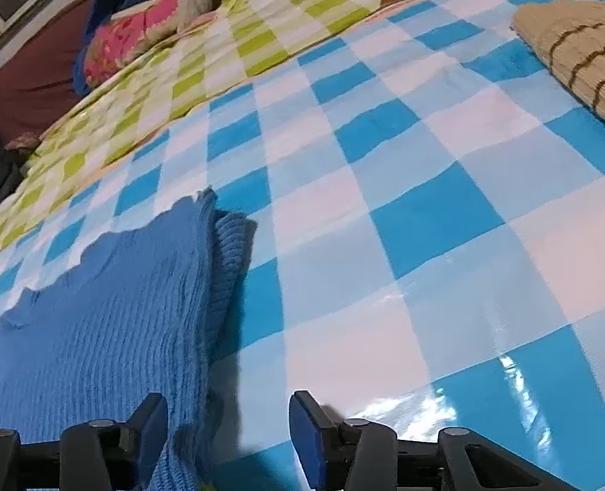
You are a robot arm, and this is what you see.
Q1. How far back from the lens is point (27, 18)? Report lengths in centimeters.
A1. 178.4

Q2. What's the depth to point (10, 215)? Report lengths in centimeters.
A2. 69.9

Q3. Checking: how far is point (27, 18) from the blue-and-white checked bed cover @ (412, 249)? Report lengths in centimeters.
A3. 239.2

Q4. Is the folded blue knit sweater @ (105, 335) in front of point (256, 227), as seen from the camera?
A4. yep

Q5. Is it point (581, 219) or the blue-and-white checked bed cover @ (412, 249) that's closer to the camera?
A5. point (581, 219)

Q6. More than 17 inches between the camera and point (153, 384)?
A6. nope

